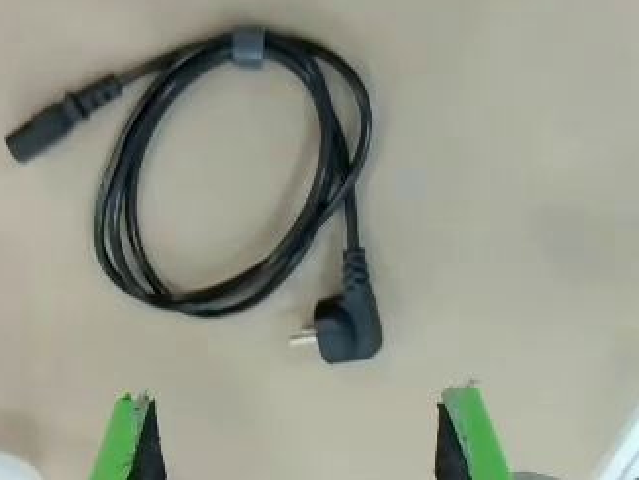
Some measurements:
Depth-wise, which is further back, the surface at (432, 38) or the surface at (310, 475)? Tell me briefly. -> Farther: the surface at (310, 475)
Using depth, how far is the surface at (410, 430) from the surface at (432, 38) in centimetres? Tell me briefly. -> 23.4 centimetres
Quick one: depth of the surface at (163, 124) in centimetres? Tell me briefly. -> About 35.4 centimetres.
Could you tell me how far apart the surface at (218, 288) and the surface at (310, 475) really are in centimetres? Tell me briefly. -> Roughly 14.5 centimetres.
